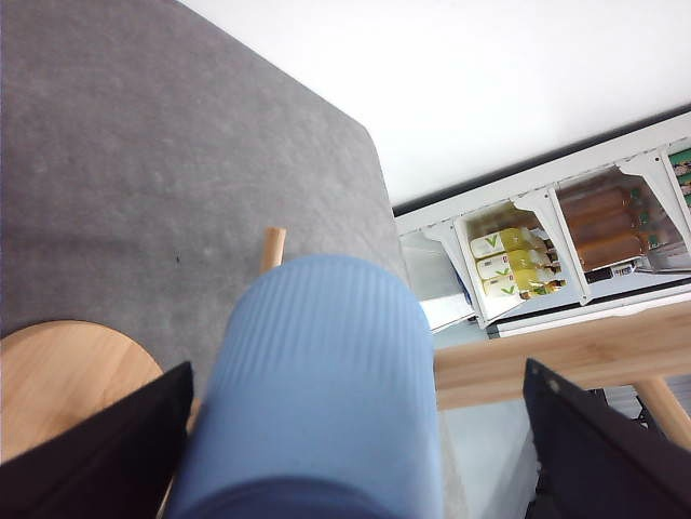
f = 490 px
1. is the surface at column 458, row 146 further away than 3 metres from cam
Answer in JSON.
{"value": false}
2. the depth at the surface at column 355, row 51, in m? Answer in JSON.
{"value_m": 0.726}
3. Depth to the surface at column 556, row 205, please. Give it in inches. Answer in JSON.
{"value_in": 59.7}
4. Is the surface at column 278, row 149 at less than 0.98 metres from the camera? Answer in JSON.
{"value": true}
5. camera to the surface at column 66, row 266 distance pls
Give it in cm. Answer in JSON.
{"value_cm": 33.0}
